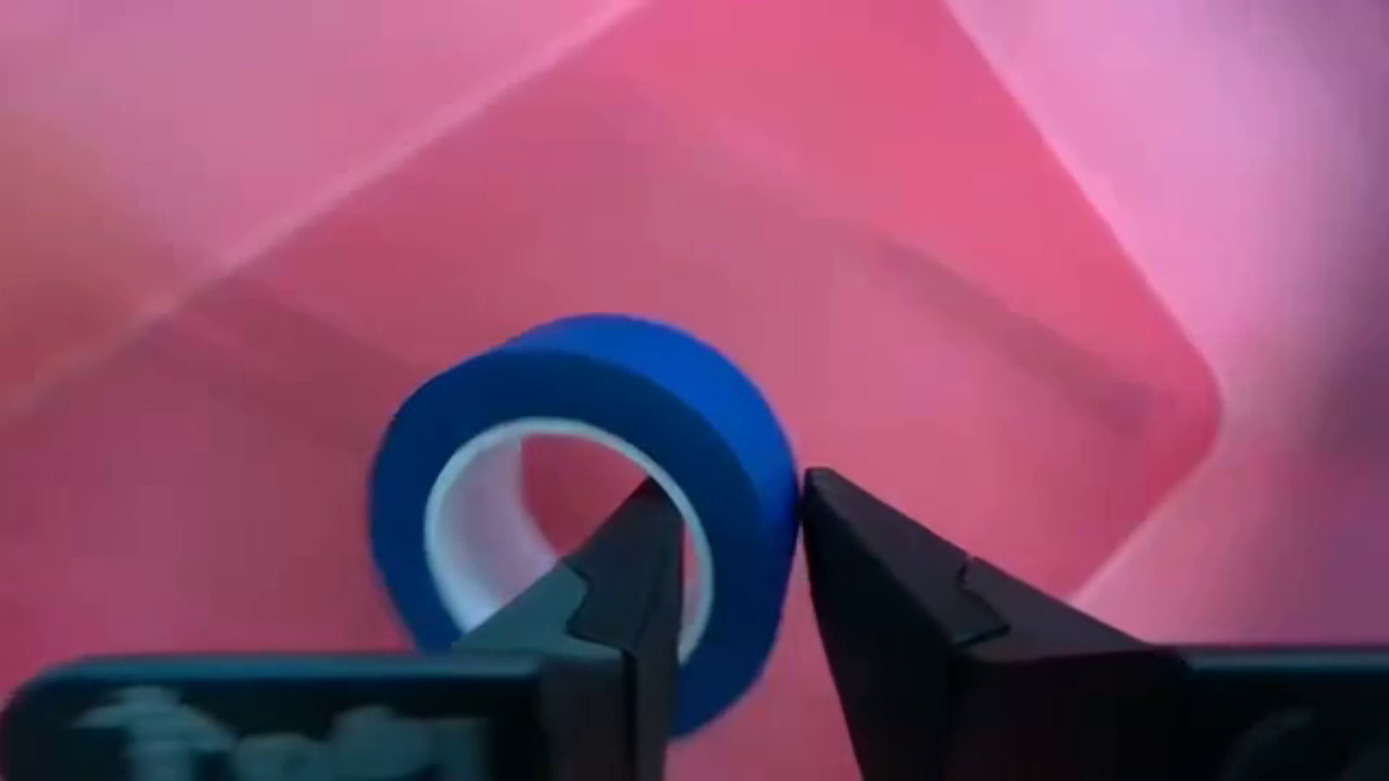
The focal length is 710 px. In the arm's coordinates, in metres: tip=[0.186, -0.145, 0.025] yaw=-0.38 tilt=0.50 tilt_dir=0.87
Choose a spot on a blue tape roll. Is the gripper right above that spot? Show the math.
Blue tape roll: at (578, 510)
Going straight down, the gripper lands at: (760, 506)
Offset right in the image ≈ -0.028 m
Offset up in the image ≈ -0.003 m
Image right, in the arm's axes = (cos(yaw), sin(yaw)) = (cos(-0.38), sin(-0.38)) = (0.929, -0.371)
Image up, in the arm's axes = (-sin(yaw), cos(yaw)) = (0.371, 0.929)
Move = offset right * image right + offset up * image up = -0.028 * (0.929, -0.371) + (-0.003) * (0.371, 0.929) = (-0.027, 0.008) m
New position = tip + move = (0.186, -0.145) + (-0.027, 0.008) = (0.159, -0.137) m
Distance to move = sqrt((-0.027)^2 + 0.008^2) = 0.028 m
Lined up (within 0.02 m)? 0.028 >= 0.02, so no
